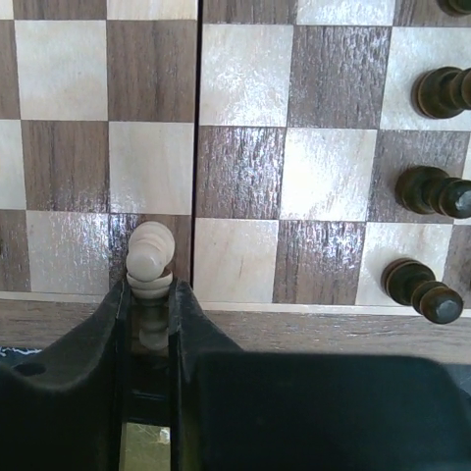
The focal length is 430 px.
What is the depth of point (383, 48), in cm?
13.0
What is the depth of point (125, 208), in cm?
14.7
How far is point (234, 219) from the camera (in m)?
0.146
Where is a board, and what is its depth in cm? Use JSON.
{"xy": [53, 80], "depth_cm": 13.7}
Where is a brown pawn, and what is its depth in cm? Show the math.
Position in the image: (411, 285)
Edges: (384, 269), (462, 312)
Size in pixels = sqrt((462 - 384)**2 + (312 - 269)**2) = 89 px
Actual size ~ 2.8 cm
Depth = focal length * actual size / size in pixels = 430 * 2.8 / 89 = 13.5 cm
